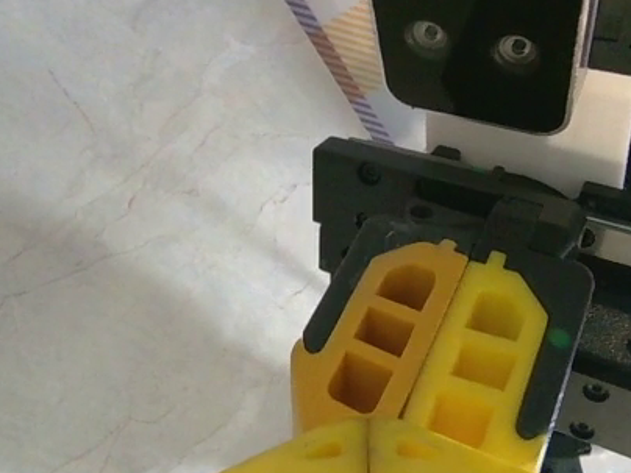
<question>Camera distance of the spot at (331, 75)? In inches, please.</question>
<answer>I'd say 24.2 inches.</answer>
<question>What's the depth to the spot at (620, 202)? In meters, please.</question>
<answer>It's roughly 0.143 meters from the lens.</answer>
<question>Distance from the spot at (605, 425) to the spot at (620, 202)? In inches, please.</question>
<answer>That's roughly 2.4 inches.</answer>
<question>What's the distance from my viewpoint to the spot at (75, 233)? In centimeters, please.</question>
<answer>Around 33.8 centimeters.</answer>
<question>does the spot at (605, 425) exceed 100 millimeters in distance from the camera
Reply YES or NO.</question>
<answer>YES</answer>
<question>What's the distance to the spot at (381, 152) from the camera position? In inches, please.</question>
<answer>Roughly 6.3 inches from the viewpoint.</answer>
